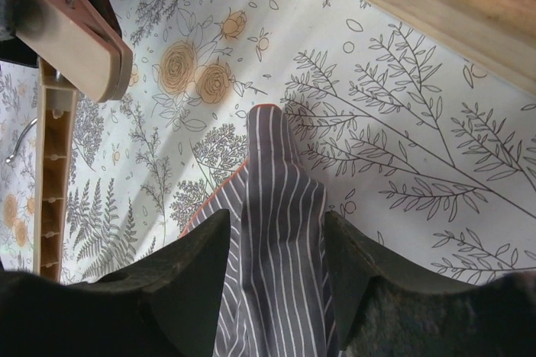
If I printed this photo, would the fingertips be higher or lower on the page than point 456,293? higher
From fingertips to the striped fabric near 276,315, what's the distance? 0.052 meters
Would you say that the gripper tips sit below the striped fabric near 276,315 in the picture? no
